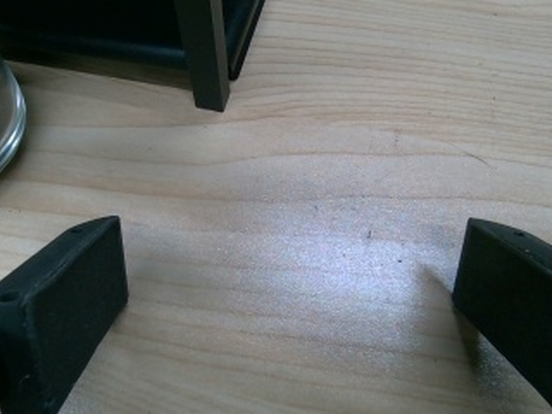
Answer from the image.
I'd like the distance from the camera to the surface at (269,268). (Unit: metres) 0.088 m
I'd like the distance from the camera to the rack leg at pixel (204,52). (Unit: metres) 0.089 m
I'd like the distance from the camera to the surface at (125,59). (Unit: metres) 0.102 m
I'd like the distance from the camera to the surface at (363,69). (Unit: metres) 0.117 m
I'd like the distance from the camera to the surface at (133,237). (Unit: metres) 0.091 m
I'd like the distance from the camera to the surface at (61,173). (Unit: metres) 0.098 m
